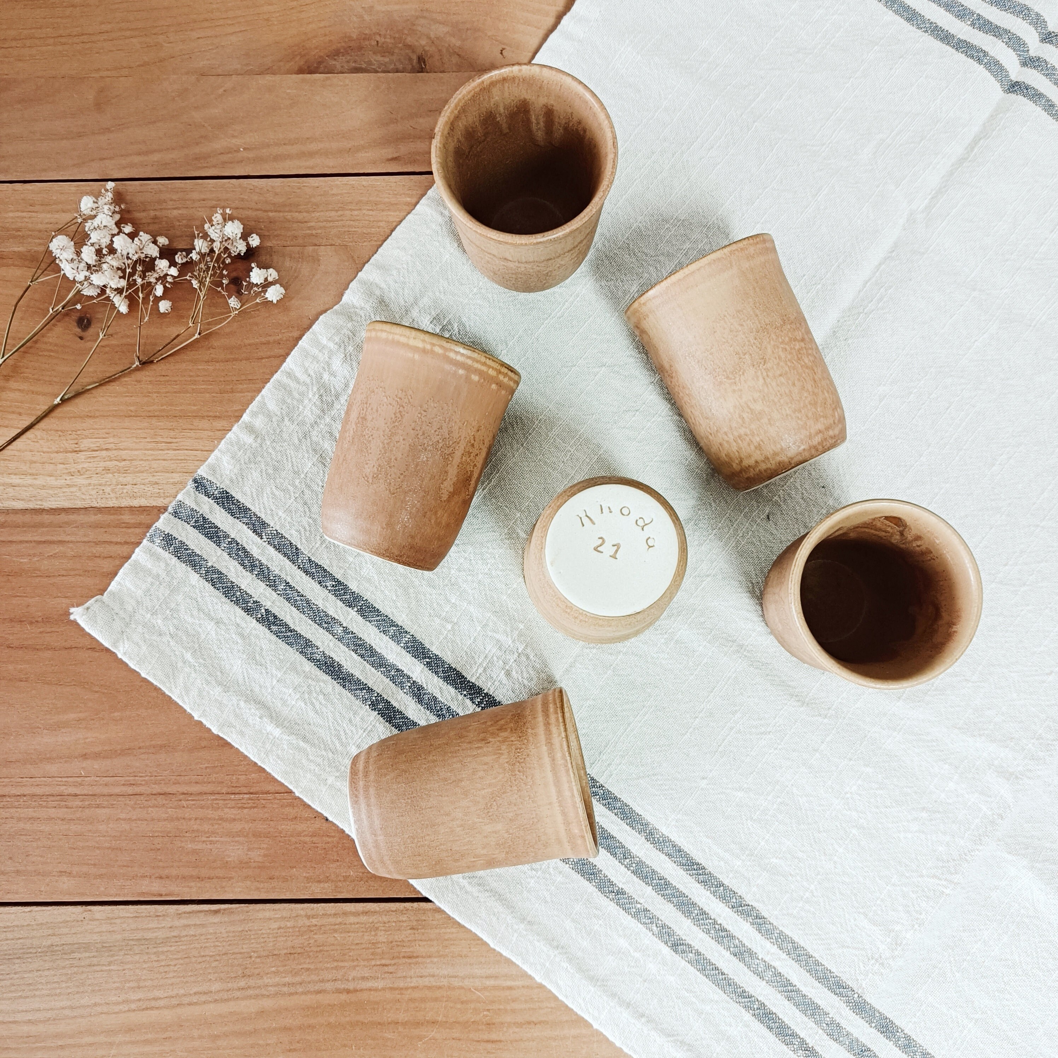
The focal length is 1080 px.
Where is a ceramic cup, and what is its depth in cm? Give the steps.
Pixel: (742, 362)
Edges: (693, 265), (792, 468)
Span in pixels = sqrt((792 - 693)**2 + (468 - 265)**2) = 226 px
Physical span ~ 9.3 cm
Distance from the camera = focal length * physical span / span in pixels = 1080 * 9.3 / 226 = 44.4 cm
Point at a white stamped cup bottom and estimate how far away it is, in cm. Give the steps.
Pixel: (605, 559)
Edges: (554, 626), (654, 491)
Span in pixels = sqrt((654 - 554)**2 + (626 - 491)**2) = 168 px
Physical span ~ 6.8 cm
Distance from the camera = focal length * physical span / span in pixels = 1080 * 6.8 / 168 = 43.7 cm
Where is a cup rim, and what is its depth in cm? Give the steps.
Pixel: (866, 514)
Edges: (829, 514), (945, 669)
Span in pixels = sqrt((945 - 829)**2 + (669 - 514)**2) = 194 px
Physical span ~ 7.7 cm
Distance from the camera = focal length * physical span / span in pixels = 1080 * 7.7 / 194 = 42.9 cm
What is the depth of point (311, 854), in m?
0.495
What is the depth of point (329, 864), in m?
0.495
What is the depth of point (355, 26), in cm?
51.1
